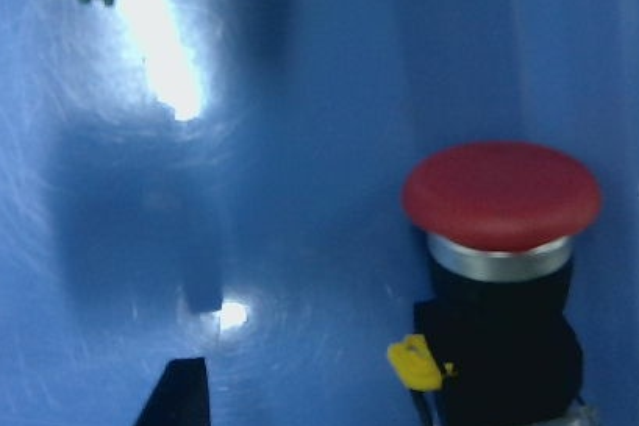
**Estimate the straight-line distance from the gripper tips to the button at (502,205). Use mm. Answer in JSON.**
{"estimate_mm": 48}

